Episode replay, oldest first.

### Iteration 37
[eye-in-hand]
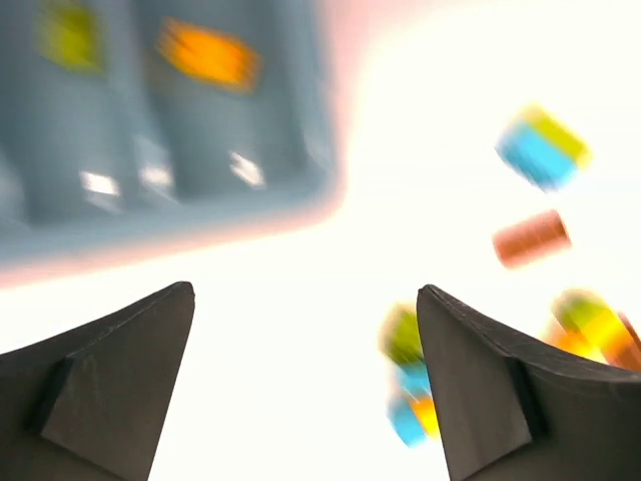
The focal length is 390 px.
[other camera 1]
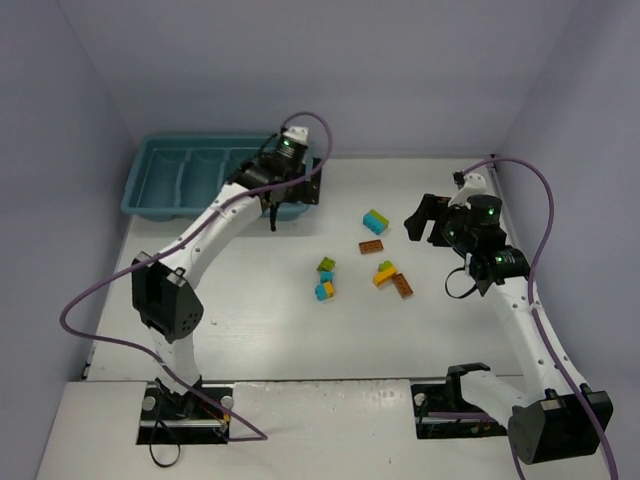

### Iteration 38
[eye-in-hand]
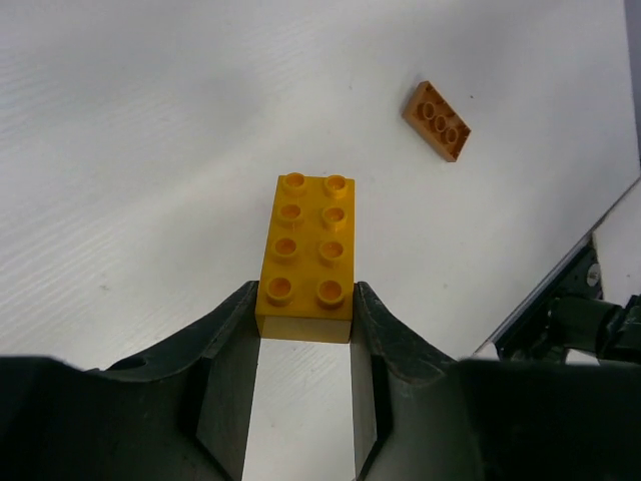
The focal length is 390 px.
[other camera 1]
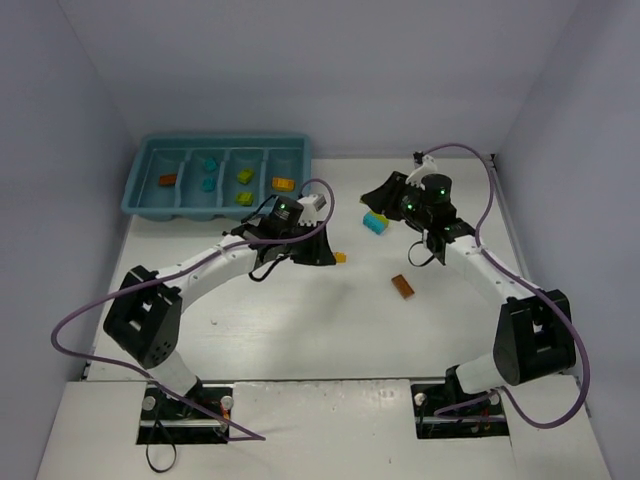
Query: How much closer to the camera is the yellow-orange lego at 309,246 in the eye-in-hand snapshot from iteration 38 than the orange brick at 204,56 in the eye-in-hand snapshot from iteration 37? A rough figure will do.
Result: 18 centimetres

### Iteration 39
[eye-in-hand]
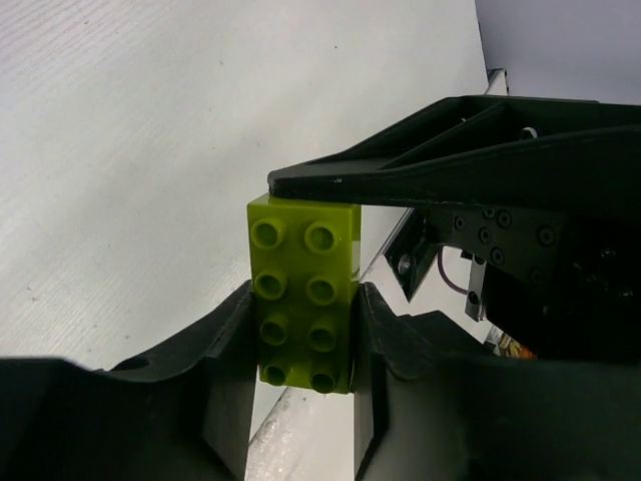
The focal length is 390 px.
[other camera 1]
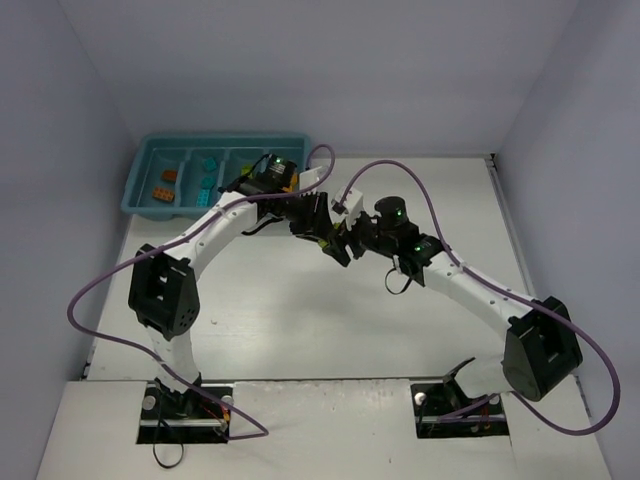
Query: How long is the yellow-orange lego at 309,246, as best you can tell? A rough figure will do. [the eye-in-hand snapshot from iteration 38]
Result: 6 centimetres
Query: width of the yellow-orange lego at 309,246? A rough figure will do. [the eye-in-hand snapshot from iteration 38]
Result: 3 centimetres
